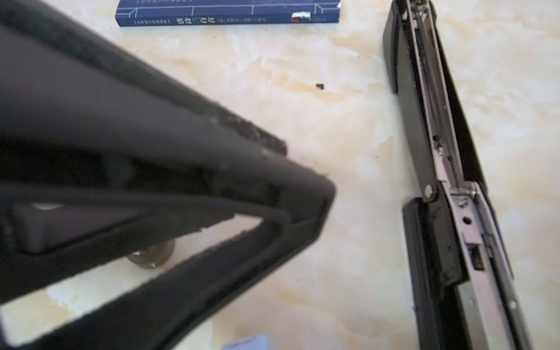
Operator: What's the range from the camera to pixel (468, 106)? Reply in plain English.
Robot: Pixel (468, 106) sits about 21.2 cm away.
Operator: What's the range from the camera to pixel (454, 116)? Reply in plain English.
Robot: Pixel (454, 116) sits about 17.4 cm away.
Operator: What's the range from the camera to pixel (415, 118)? Reply in plain English.
Robot: Pixel (415, 118) sits about 18.1 cm away.
Operator: What's the range from the camera to pixel (65, 253)? Reply in plain English.
Robot: Pixel (65, 253) sits about 6.3 cm away.
Operator: What's the range from the camera to pixel (334, 165)? Reply in plain English.
Robot: Pixel (334, 165) sits about 19.2 cm away.
Operator: What's the range from the camera to pixel (462, 35)? Reply in plain English.
Robot: Pixel (462, 35) sits about 24.6 cm away.
Operator: Find the depth of pixel (385, 175). Reply in plain English.
Robot: 18.7 cm.
